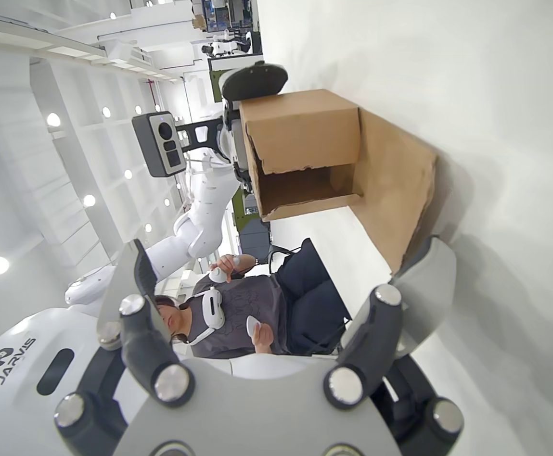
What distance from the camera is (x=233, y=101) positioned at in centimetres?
20.4

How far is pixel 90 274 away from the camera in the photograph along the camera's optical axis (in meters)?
0.505

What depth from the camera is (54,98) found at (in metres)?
4.043

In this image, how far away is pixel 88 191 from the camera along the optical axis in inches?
191.06

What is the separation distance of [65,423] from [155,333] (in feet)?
0.099

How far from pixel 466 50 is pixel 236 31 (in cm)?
550.7

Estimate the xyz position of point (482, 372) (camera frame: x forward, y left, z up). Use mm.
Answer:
(82, -79, -55)

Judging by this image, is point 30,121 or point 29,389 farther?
point 30,121

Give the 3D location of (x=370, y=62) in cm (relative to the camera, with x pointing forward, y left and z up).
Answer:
(12.2, -5.2, 9.2)

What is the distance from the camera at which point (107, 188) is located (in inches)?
201.82

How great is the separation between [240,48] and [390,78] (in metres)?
5.018

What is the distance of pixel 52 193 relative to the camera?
12.728 feet

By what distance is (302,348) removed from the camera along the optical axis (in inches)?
33.90

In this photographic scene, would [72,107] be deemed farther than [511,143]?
Yes

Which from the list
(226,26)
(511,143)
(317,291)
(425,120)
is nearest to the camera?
(511,143)

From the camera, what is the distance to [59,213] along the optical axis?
4.000 m

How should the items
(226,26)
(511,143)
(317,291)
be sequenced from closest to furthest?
(511,143), (317,291), (226,26)

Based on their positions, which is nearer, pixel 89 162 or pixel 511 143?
pixel 511 143

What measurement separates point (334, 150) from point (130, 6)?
8318 mm

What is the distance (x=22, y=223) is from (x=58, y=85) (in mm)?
2809

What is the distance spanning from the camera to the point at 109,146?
211.18 inches

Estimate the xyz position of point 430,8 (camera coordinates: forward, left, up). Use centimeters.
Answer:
(7.5, -5.6, 7.9)

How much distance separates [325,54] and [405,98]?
0.392ft
